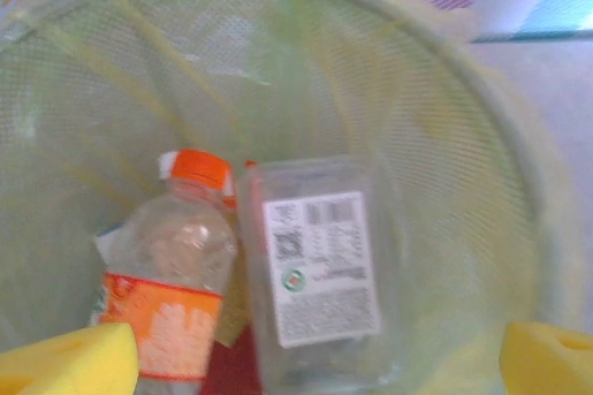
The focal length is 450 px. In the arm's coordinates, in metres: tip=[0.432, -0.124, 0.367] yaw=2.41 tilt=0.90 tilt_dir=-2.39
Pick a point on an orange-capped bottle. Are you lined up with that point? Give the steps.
Orange-capped bottle: at (177, 278)
Spot straight below the gripper: (281, 372)
Offset right in the image ≈ -0.052 m
Offset up in the image ≈ 0.040 m
Image right, in the arm's axes = (cos(yaw), sin(yaw)) = (cos(2.41), sin(2.41)) = (-0.744, 0.668)
Image up, in the arm's axes = (-sin(yaw), cos(yaw)) = (-0.668, -0.744)
Move = offset right × image right + offset up × image up = -0.052 × (-0.744, 0.668) + 0.040 × (-0.668, -0.744) = (0.012, -0.064) m
Target = tip + move = (0.432, -0.124) + (0.012, -0.064) = (0.444, -0.188) m
Length of the move = √(0.012² + (-0.064)²) = 0.065 m
Lined up (within 0.02 m)? 0.065 ≥ 0.02, so no
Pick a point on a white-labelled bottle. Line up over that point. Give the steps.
White-labelled bottle: at (316, 278)
Spot straight below the gripper: (281, 372)
Offset right in the image ≈ 0.018 m
Offset up in the image ≈ 0.051 m
Image right, in the arm's axes = (cos(yaw), sin(yaw)) = (cos(2.41), sin(2.41)) = (-0.744, 0.668)
Image up, in the arm's axes = (-sin(yaw), cos(yaw)) = (-0.668, -0.744)
Move = offset right × image right + offset up × image up = 0.018 × (-0.744, 0.668) + 0.051 × (-0.668, -0.744) = (-0.047, -0.026) m
Target = tip + move = (0.432, -0.124) + (-0.047, -0.026) = (0.385, -0.150) m
Length of the move = √((-0.047)² + (-0.026)²) = 0.054 m
Lined up before moving (within 0.02 m)? 0.054 ≥ 0.02, so no
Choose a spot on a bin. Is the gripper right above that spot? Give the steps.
Bin: at (506, 162)
Spot straight below the gripper: (281, 372)
Offset right in the image ≈ 0.093 m
Offset up in the image ≈ 0.082 m
Image right, in the arm's axes = (cos(yaw), sin(yaw)) = (cos(2.41), sin(2.41)) = (-0.744, 0.668)
Image up, in the arm's axes = (-sin(yaw), cos(yaw)) = (-0.668, -0.744)
Move = offset right × image right + offset up × image up = 0.093 × (-0.744, 0.668) + 0.082 × (-0.668, -0.744) = (-0.124, 0.001) m
Target = tip + move = (0.432, -0.124) + (-0.124, 0.001) = (0.308, -0.123) m
Length of the move = √((-0.124)² + 0.001²) = 0.124 m
Lined up (within 0.02 m)? 0.124 ≥ 0.02, so no
